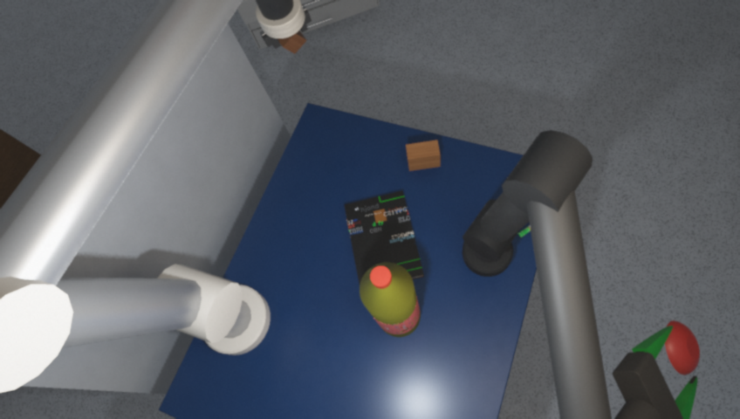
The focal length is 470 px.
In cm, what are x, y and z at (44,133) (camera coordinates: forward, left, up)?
(232.2, 159.6, 37.5)

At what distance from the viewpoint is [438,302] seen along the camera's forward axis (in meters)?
0.968

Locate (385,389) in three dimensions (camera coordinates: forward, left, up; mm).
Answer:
(917, -30, -349)

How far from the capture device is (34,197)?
48.3 centimetres

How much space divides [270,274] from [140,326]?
1.332 feet

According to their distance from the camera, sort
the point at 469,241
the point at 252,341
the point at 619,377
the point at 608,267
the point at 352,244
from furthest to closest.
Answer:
the point at 608,267 → the point at 352,244 → the point at 252,341 → the point at 469,241 → the point at 619,377

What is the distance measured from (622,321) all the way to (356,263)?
1114mm

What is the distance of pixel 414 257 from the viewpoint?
3.261 feet

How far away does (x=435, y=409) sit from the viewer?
2.923 ft

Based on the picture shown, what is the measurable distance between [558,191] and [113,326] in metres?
0.573

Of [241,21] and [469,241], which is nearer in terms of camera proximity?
[469,241]

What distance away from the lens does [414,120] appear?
6.716 feet

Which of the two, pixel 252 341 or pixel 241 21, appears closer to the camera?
pixel 252 341

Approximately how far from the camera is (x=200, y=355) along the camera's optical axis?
995mm

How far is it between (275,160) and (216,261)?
347 mm

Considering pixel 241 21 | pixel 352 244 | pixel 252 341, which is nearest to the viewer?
pixel 252 341

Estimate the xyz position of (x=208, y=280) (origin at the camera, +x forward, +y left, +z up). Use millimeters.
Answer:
(813, 278, -122)

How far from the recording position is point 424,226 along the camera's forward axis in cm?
103.6

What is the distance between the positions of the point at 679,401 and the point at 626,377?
13.6 centimetres

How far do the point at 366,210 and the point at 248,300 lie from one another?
1.041 ft

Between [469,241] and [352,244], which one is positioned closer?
[469,241]

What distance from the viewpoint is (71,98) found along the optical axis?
93.99 inches

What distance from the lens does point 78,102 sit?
236.8 centimetres
